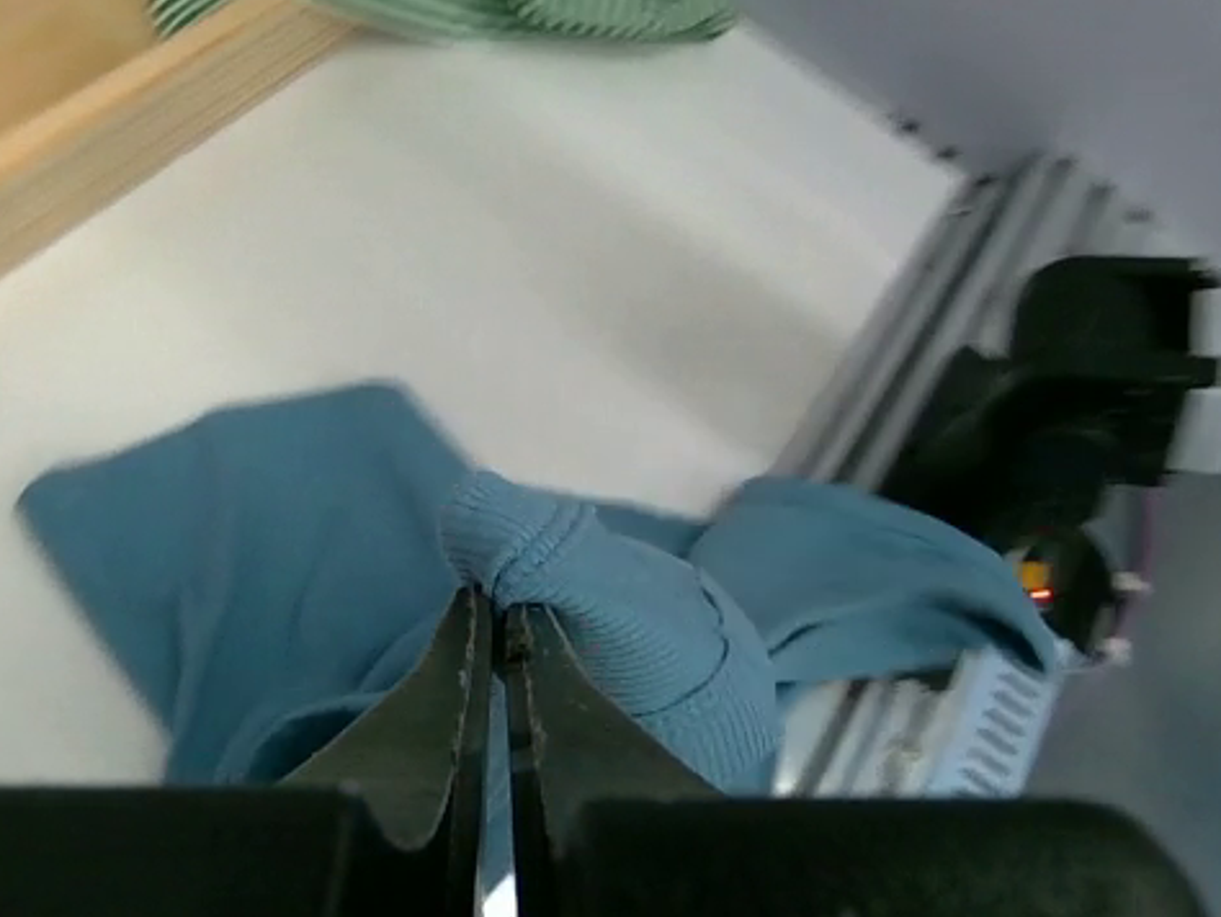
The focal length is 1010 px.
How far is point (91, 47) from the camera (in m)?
0.46
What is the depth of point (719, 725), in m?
0.16
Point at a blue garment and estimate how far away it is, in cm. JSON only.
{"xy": [269, 560], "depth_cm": 37.2}
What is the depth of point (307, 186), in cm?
46.2
